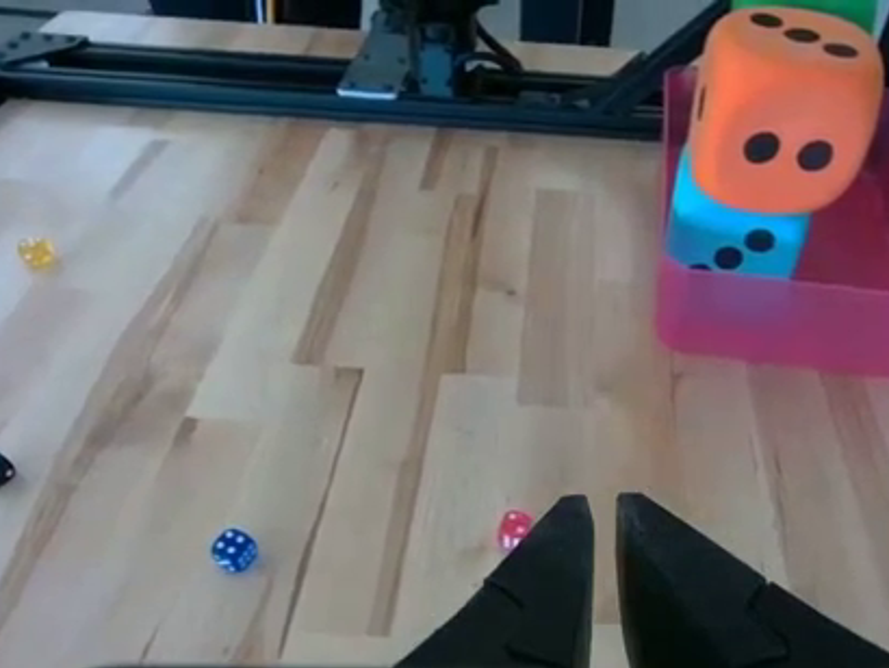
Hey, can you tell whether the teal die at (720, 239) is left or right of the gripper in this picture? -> Right.
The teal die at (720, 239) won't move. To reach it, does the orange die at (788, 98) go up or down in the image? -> Down.
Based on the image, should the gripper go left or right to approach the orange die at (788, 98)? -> Right.
